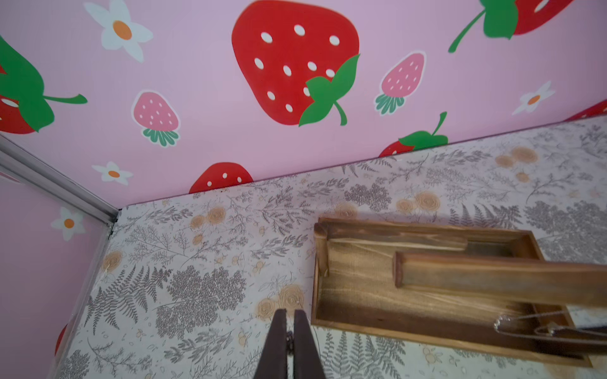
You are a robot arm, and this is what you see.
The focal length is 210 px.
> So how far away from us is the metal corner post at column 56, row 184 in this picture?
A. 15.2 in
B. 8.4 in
A
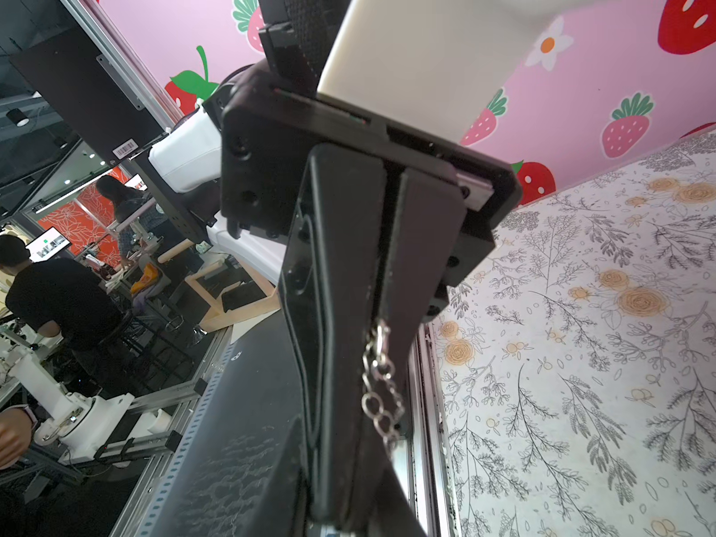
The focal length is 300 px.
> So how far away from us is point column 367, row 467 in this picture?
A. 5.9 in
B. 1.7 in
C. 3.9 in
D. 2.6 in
D
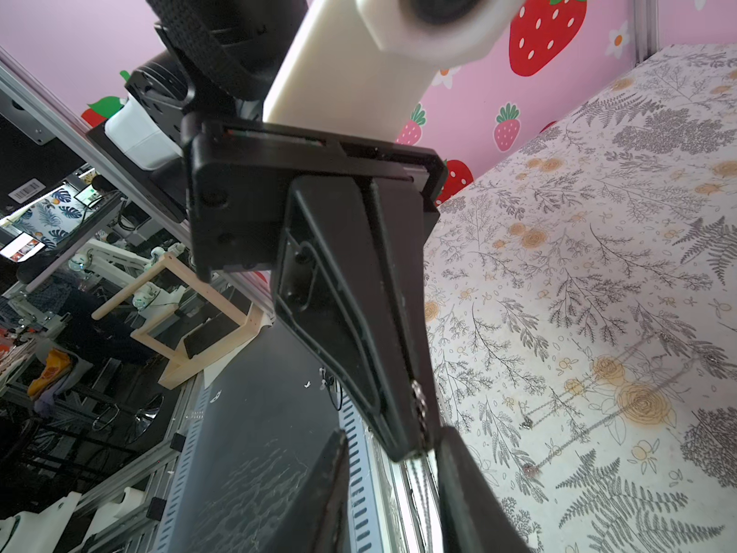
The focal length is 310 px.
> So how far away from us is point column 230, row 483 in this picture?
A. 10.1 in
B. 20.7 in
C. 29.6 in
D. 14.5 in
B
